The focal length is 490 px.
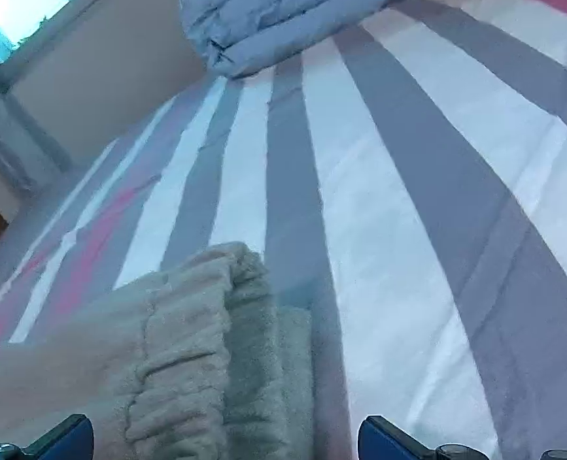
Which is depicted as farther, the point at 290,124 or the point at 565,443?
the point at 290,124

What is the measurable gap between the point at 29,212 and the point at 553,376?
1.30 meters

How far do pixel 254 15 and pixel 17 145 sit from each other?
1248 millimetres

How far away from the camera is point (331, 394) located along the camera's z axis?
8.56 inches

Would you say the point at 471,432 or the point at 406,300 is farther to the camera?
the point at 406,300

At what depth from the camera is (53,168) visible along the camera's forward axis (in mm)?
1672

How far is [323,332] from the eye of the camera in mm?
253

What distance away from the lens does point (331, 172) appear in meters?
0.38

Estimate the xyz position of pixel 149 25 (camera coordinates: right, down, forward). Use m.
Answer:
(-0.439, -0.724, 1.549)

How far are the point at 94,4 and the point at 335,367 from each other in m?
1.69

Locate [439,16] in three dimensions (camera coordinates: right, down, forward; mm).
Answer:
(192, -264, 534)

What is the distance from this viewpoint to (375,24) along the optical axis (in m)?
0.65

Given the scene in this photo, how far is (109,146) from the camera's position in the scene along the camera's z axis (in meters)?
1.21

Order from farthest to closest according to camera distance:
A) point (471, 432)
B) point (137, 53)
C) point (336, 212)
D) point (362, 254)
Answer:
point (137, 53), point (336, 212), point (362, 254), point (471, 432)

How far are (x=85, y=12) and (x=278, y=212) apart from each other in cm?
153.6

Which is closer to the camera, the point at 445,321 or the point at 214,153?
the point at 445,321

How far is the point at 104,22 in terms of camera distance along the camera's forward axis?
5.040ft

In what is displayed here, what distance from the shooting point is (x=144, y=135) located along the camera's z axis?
976 millimetres

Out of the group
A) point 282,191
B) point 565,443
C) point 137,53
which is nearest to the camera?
point 565,443

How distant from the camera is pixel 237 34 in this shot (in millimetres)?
769

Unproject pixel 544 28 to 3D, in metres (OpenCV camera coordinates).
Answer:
(0.242, -0.193, 0.379)

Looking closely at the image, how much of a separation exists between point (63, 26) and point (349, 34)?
130.8cm

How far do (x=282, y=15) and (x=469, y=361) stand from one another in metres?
0.69
